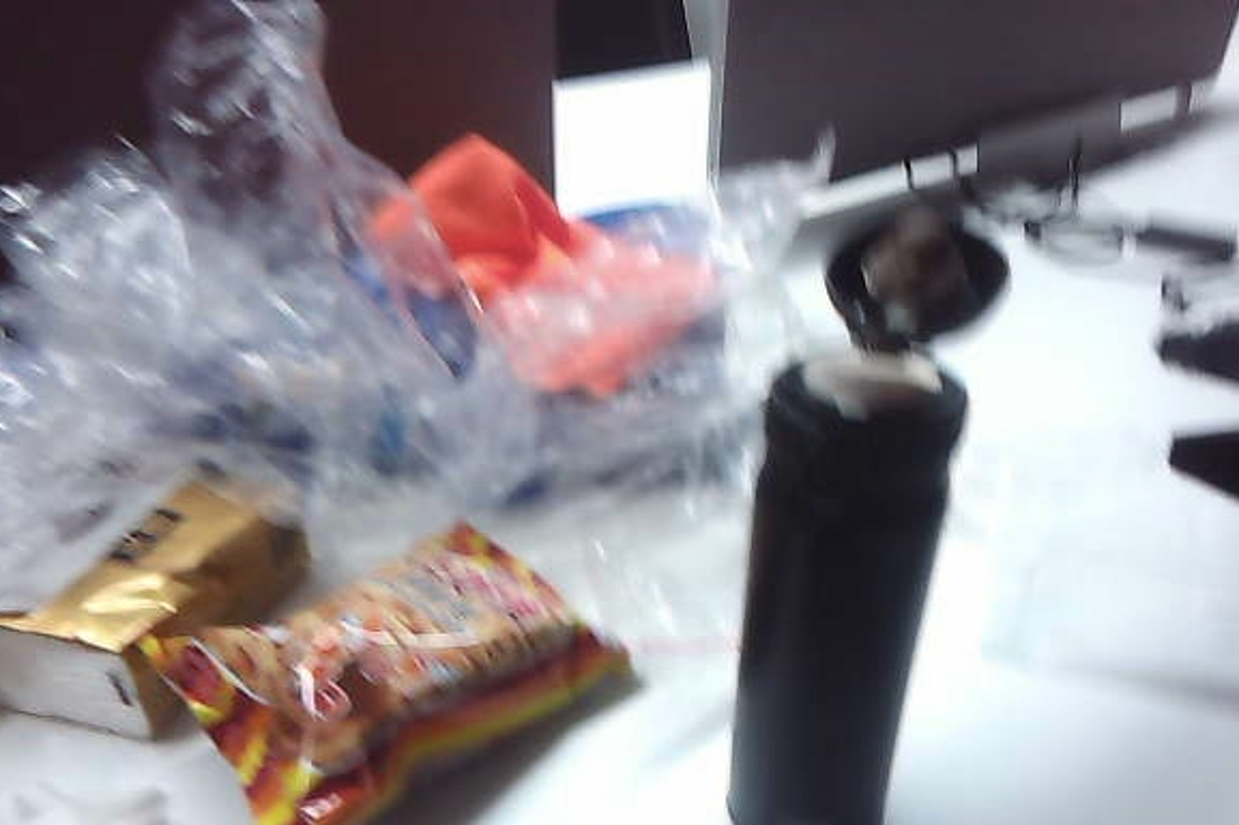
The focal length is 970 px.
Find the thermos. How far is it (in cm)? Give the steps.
Pixel: (842, 604)
Endpoints: (748, 574), (921, 609)
Apparent size = √((921 − 748)² + (609 − 574)²) = 177 px
Actual size ≈ 5.7 cm
Depth = focal length × actual size ÷ apparent size = 970 × 5.7 ÷ 177 = 31.2 cm
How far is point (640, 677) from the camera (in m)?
0.473
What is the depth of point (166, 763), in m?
0.428
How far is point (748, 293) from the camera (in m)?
0.572
